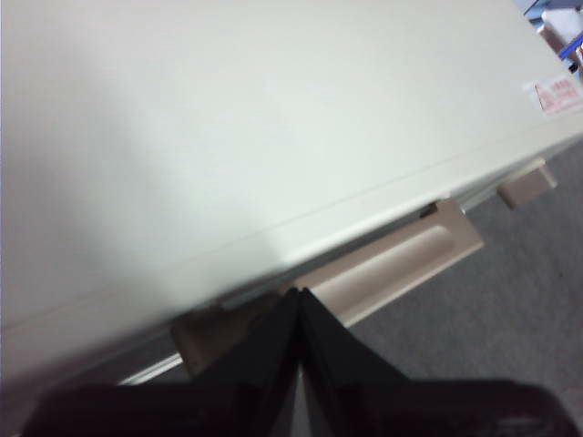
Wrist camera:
Prompt: How much does the wrist need to advance for the fingertips to be even with the handle at <382, 269> in centimetres?
Response: 3.8 centimetres

Prompt: Does the handle at <382, 269> lie on the left-hand or right-hand side of the gripper?
Response: Right

